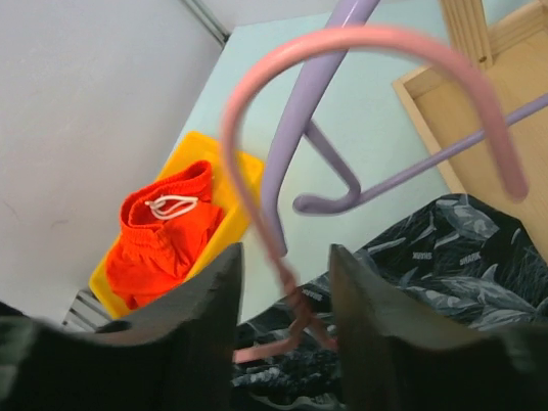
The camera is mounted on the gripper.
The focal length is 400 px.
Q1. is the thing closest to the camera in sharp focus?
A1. No, the gripper and the hanger it holds are blurry while the background is sharper.

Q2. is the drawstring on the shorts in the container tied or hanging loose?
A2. looks tied

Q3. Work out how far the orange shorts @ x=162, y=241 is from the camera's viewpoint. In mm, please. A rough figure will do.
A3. 665

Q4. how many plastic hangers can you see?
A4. two

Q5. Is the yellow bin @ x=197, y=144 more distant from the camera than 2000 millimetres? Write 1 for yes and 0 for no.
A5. 0

